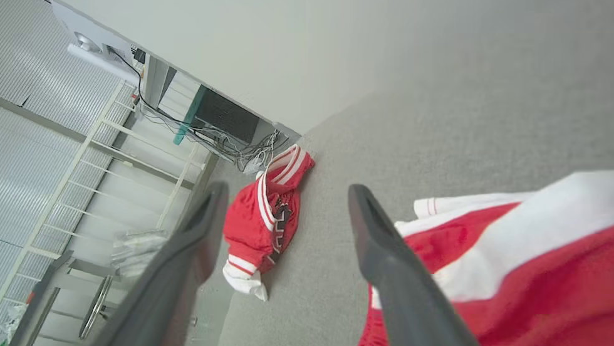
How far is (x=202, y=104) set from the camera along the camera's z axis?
85.87 inches

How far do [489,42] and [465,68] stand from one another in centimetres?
3.2

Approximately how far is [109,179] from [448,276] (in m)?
3.134

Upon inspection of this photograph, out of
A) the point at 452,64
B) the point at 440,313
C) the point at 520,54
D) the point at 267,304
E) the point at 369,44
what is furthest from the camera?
the point at 369,44

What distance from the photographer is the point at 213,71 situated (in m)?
1.016

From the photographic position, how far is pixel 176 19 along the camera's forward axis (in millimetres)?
836

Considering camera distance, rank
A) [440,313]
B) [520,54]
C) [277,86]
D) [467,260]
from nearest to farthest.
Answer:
[440,313]
[467,260]
[520,54]
[277,86]

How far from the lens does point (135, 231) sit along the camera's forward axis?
270.8cm

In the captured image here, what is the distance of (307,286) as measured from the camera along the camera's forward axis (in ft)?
1.125

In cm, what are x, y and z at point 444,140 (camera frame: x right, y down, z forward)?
(12.1, -2.9, 27.7)

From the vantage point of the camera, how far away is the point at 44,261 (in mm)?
2401

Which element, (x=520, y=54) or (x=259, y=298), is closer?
(x=520, y=54)

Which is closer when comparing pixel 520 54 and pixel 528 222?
pixel 528 222

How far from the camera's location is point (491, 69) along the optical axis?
277mm

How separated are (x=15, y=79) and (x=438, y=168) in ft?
11.114

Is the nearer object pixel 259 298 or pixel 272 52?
pixel 259 298

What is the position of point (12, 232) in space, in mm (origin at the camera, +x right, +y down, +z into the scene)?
(-2413, 491, 2318)

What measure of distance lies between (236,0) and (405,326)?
80.1 cm

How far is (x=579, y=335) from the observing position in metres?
0.125

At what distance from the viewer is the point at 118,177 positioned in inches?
106.97

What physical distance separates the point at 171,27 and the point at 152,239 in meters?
2.196

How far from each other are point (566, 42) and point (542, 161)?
104mm

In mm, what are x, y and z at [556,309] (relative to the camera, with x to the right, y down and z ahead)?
(109, 60, 134)
